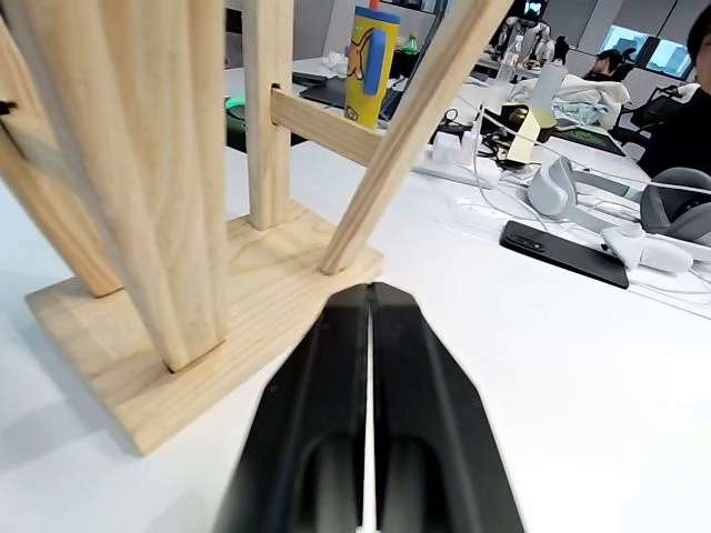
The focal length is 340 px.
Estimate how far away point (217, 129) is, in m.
0.125
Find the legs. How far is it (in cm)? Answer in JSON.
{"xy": [168, 168], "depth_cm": 11.9}
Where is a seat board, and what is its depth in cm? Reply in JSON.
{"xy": [144, 366], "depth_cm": 19.8}
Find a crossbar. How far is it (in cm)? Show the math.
Position in the image: (317, 124)
Opposite edges: (314, 141), (329, 109)
Apparent size = sqrt((329 - 314)**2 + (141 - 109)**2) = 35 px
True size ~ 2.5 cm
Distance = focal length * true size / apparent size = 340 * 2.5 / 35 = 24.3 cm
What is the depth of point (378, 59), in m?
0.582
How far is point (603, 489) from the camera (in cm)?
21.7
